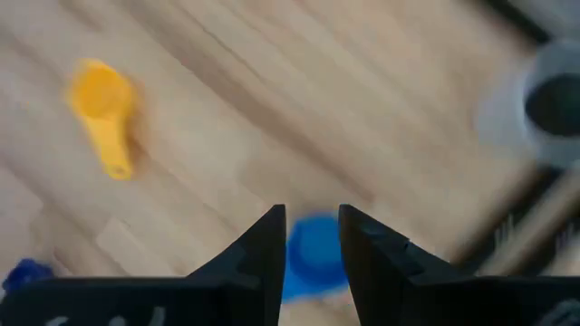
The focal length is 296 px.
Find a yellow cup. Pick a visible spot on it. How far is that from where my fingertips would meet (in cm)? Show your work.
Where the fingertips would meet: pixel (316, 214), depth ≈ 10.9 cm
Yellow cup: pixel (101, 108), depth ≈ 35.2 cm
Forward = object depth − fingertip depth = 35.2 − 10.9 = 24.3 cm
Right of the fingertips ≈ -23.4 cm
Down from the fingertips ≈ -8.5 cm
Total distance = √(forward² + right² + down²) = √(24.3² + (-23.4)² + (-8.5)²) = 34.8 cm
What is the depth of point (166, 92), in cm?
36.4
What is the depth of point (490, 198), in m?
0.346
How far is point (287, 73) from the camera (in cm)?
35.6
